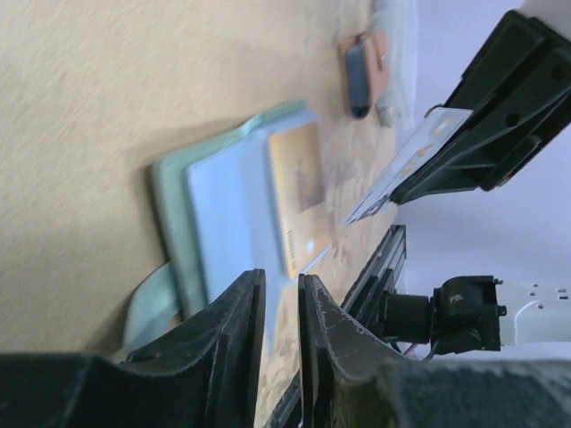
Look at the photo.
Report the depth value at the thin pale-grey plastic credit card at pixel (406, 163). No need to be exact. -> 228 mm.
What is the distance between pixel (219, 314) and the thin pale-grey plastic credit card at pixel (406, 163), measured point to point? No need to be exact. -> 167 mm.
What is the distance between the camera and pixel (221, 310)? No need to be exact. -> 100 mm.
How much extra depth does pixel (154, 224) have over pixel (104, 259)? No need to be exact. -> 20 mm.
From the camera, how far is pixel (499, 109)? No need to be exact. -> 223 mm.
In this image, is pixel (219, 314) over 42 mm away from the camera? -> Yes.
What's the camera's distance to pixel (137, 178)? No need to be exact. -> 139 mm.
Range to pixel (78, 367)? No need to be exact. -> 33 mm.
